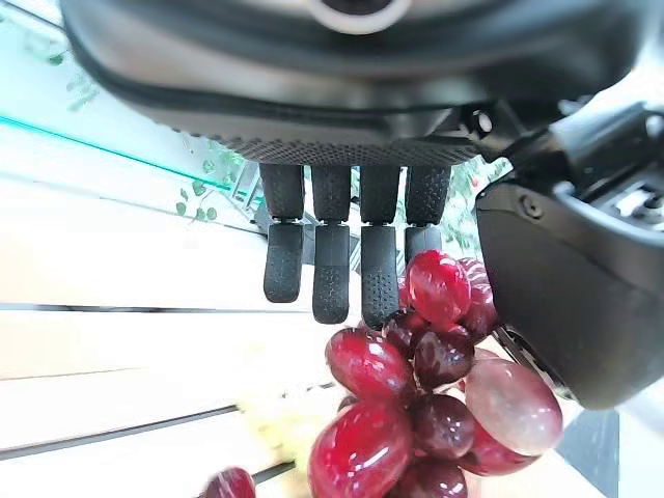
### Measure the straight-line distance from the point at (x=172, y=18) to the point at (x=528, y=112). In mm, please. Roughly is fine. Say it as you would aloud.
fifty-four millimetres

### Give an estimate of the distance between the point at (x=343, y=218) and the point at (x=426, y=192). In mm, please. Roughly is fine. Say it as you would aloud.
forty-three millimetres

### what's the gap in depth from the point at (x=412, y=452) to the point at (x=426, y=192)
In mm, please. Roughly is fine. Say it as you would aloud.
fifty-two millimetres

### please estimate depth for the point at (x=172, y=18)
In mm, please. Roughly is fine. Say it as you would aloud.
forty millimetres

